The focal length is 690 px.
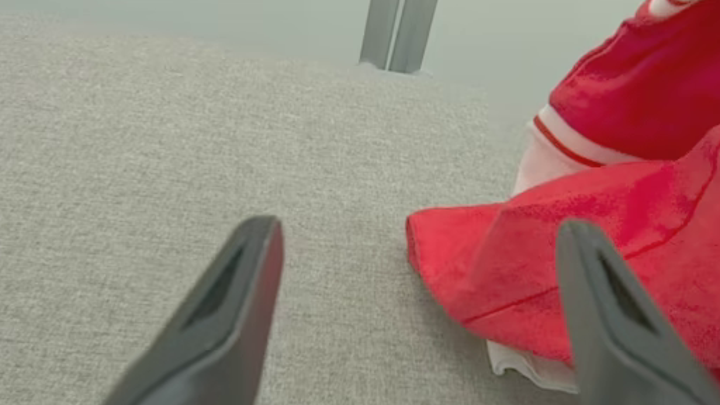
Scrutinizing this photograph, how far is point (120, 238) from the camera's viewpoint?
0.887ft

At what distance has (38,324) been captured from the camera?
9.12 inches

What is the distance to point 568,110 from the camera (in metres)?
0.233

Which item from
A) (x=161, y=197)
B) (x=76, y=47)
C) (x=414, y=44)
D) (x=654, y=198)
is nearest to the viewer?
(x=654, y=198)

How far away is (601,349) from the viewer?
0.265ft

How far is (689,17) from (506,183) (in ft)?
0.539

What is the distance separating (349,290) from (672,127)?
131mm

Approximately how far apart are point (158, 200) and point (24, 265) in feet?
0.196

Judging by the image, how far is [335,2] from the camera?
770 millimetres

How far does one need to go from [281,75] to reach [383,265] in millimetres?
188

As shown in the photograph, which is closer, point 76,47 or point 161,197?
point 161,197

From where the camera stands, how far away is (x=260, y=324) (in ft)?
0.299

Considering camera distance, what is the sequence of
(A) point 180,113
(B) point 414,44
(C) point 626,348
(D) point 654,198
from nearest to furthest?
(C) point 626,348, (D) point 654,198, (A) point 180,113, (B) point 414,44

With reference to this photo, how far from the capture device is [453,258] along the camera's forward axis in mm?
250

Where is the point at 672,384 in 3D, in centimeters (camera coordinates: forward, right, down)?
(7.3, 3.4, 2.0)

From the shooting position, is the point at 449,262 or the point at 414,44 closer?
the point at 449,262

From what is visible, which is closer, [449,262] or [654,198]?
[654,198]

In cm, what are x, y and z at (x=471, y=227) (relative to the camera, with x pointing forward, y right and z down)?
(26.3, 4.3, 0.9)

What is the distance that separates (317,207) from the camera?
0.308 metres

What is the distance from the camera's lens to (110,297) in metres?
0.245

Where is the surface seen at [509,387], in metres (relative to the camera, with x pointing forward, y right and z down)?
(0.241, 0.054, 0.066)

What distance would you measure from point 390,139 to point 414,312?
13.3cm

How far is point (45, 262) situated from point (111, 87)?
0.144 meters
